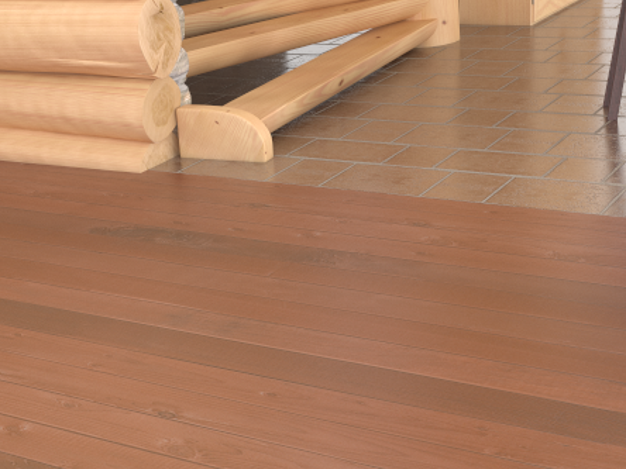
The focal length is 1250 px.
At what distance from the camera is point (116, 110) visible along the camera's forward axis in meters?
6.45

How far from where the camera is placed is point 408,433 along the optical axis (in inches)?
145

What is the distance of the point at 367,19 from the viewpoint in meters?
8.46

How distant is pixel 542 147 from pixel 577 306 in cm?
209

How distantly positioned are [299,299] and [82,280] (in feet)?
3.05

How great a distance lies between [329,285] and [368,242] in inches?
19.3

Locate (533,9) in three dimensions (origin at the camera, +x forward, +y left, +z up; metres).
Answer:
(9.63, -1.63, 1.68)

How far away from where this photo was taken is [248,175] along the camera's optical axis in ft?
20.7

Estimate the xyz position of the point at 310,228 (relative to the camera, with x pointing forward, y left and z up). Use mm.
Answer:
(5469, 11, 24)

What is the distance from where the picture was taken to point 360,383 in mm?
4000

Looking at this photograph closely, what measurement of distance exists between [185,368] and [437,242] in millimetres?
1462

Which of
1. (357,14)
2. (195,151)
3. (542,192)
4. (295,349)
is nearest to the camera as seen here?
(295,349)

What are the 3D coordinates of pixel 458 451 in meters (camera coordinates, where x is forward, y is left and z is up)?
(3.57, -0.41, -0.61)

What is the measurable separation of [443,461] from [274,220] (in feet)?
7.42

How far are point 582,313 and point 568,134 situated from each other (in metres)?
2.39

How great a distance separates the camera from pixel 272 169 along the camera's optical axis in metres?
6.38

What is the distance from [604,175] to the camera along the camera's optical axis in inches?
235

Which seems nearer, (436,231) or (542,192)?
(436,231)

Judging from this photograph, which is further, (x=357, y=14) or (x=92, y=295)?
(x=357, y=14)

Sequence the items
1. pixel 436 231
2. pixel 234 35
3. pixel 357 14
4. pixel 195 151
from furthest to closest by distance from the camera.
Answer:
pixel 357 14 → pixel 234 35 → pixel 195 151 → pixel 436 231

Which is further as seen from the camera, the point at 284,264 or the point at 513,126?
the point at 513,126

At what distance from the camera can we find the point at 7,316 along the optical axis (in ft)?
15.4

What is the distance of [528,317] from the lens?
4446 millimetres
